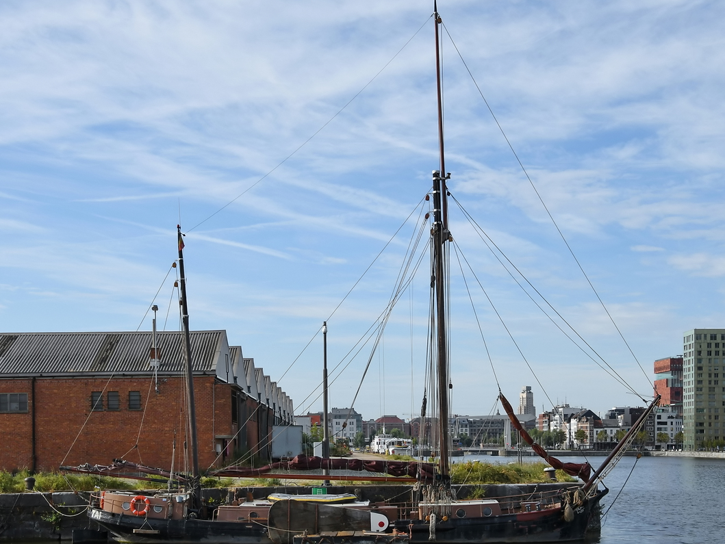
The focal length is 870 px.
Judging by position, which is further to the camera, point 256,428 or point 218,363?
point 256,428

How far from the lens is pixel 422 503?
36.3 metres

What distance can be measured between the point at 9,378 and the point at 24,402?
1649mm

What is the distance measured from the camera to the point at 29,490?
38.7m

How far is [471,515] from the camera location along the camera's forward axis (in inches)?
1409

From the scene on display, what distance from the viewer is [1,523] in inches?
1482

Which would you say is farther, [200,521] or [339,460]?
[339,460]

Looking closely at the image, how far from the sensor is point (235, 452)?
183 ft

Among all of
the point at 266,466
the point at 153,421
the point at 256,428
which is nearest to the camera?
the point at 266,466

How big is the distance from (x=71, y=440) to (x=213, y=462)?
8471 mm

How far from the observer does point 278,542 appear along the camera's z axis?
35331 millimetres

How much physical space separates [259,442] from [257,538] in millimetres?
29718

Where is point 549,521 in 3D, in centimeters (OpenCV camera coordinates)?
(775, 1036, 3603)

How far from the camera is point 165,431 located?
50635 millimetres

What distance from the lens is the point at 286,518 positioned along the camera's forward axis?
3523 cm

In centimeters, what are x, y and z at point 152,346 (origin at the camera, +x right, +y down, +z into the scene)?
(-1286, 457, 5354)

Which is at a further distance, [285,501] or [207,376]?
[207,376]

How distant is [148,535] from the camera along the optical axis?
36.2 meters

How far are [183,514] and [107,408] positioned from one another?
1682cm

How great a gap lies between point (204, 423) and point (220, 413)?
3.86ft

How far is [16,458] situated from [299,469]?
19.0 meters

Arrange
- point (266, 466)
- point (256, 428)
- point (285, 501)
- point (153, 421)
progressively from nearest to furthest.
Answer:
point (285, 501)
point (266, 466)
point (153, 421)
point (256, 428)

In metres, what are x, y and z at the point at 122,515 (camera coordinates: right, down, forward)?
(-9.94, 10.09, 36.24)
